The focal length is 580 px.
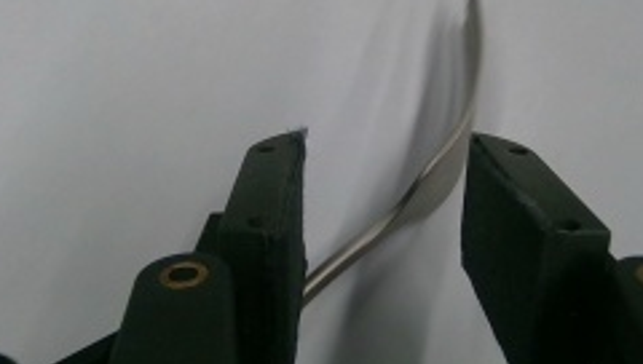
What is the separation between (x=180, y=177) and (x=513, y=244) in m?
0.081

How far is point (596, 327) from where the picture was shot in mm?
73

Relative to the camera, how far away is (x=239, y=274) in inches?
2.94

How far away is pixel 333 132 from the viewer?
14.0 centimetres

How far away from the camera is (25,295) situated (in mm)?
125

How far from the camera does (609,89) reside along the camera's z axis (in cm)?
14.4

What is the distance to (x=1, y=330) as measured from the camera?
0.400 feet

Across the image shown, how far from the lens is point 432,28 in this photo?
15.2 cm

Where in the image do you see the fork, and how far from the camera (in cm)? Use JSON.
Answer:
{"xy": [438, 175], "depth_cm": 13.3}

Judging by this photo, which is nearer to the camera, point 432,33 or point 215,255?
point 215,255

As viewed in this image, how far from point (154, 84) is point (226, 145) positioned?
26mm

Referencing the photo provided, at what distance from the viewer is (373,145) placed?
0.454 feet

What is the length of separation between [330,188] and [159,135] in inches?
1.71

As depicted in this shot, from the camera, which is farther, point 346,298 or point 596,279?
point 346,298

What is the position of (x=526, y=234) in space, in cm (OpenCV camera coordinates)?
(2.7, 0.7, 7.7)

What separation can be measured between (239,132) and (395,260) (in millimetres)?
48

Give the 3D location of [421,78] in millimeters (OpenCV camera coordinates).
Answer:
(26, -26, 146)

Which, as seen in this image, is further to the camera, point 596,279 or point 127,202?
point 127,202
